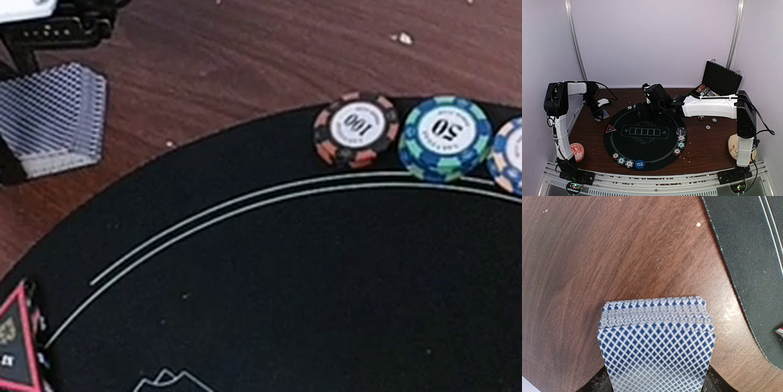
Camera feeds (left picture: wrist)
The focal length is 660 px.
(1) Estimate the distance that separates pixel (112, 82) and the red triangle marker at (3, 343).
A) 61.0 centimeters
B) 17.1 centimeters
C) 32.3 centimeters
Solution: B) 17.1 centimeters
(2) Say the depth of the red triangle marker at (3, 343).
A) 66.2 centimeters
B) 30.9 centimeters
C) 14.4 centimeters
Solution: B) 30.9 centimeters
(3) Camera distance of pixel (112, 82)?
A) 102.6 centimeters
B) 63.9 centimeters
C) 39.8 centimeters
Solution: C) 39.8 centimeters
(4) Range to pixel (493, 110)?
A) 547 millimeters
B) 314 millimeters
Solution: B) 314 millimeters
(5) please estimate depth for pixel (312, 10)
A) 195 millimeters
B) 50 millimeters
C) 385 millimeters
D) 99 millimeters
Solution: C) 385 millimeters
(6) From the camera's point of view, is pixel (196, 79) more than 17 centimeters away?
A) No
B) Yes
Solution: B) Yes
